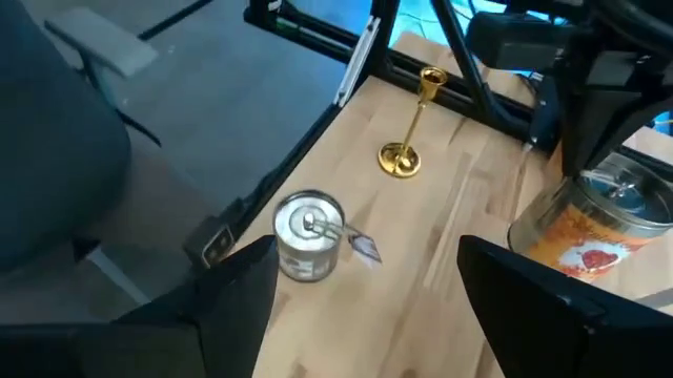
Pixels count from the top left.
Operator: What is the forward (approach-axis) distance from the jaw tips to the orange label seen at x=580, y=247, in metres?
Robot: That'd be 0.119 metres.
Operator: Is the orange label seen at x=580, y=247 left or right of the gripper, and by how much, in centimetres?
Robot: My estimate is 16.3 centimetres to the right.
